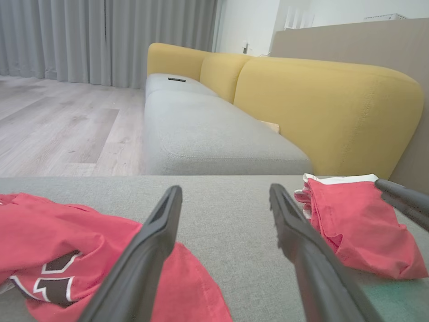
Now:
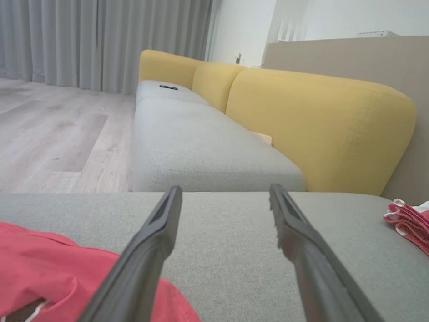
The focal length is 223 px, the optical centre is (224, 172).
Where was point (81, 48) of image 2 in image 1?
[90, 44]
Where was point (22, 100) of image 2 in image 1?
[37, 97]
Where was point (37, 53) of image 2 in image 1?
[48, 50]
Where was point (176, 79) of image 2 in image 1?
[184, 71]
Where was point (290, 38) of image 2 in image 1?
[298, 26]
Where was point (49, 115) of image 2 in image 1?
[63, 110]
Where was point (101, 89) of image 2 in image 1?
[111, 84]
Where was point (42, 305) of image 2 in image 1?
[76, 256]
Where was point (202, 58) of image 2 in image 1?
[209, 49]
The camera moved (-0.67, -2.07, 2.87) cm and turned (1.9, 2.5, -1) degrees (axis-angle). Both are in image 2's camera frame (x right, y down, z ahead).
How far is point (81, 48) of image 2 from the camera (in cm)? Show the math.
Match in image 1: (90, 44)
Lens distortion: too large to triangulate
Depth by eye ~ 291.6 cm
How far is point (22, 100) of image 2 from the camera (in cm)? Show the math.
Match in image 1: (37, 97)
Lens distortion: too large to triangulate
Depth by eye ~ 203.9 cm
